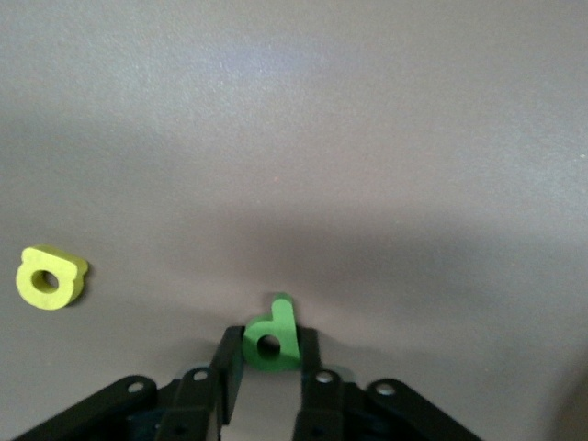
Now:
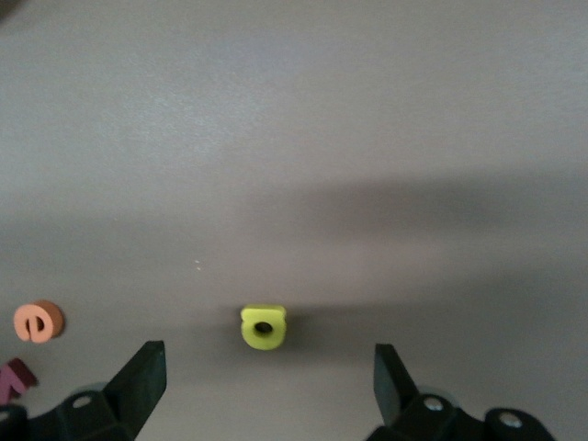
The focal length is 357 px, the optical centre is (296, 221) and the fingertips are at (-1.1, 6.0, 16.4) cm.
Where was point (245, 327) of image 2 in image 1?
[22, 271]
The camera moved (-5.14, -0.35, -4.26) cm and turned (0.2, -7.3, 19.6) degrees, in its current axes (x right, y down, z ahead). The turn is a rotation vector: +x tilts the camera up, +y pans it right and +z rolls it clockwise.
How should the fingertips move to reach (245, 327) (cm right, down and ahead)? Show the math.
Same point in image 1: (22, 271)
Lens distortion: small
Corrected for the turn = (22, 271) rotated by (-0.2, 7.3, -19.6) degrees = (116, 343)
Disparity in x = 116 - 245 = -129 px
Pixels from centre = 116 - 296 = -180 px
Depth = (focal length * move right - pixels from centre * move ahead) / disparity = (357 * (-5.14) - (-180) * (-4.26)) / (-129) = (-1834.98 - 766.8) / (-129) = -2601.78 / (-129) = 20.2 cm
Right of the camera = (x - centre x) * depth / focal length = (245 - 296) * 20.2 / 357 = -2.9 cm
Down from the camera = (y - centre y) * depth / focal length = (327 - 221) * 20.2 / 357 = 6.0 cm
From the fingertips = (right, down, depth) - fingertips = (-2.9, 6.0, 20.2) - (-1.1, 6.0, 16.4) = (-1.8, 0.0, 3.8) cm
Is that point where the fingertips would close? no
